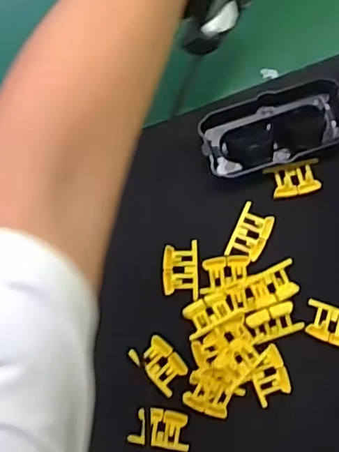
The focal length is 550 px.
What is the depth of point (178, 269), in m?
0.419
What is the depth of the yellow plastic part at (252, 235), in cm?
42.3
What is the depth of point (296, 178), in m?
0.424
